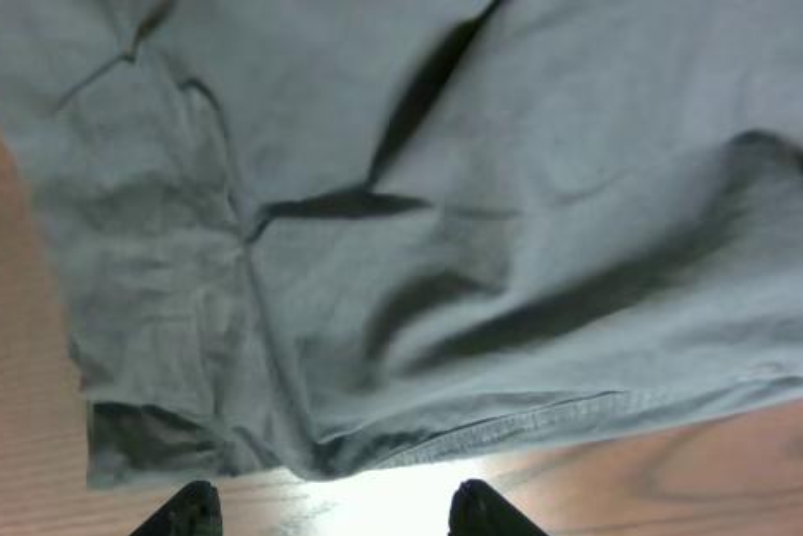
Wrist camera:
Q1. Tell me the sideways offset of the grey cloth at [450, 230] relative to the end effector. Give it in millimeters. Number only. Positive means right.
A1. +45

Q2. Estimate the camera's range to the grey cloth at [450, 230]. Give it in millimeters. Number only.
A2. 223

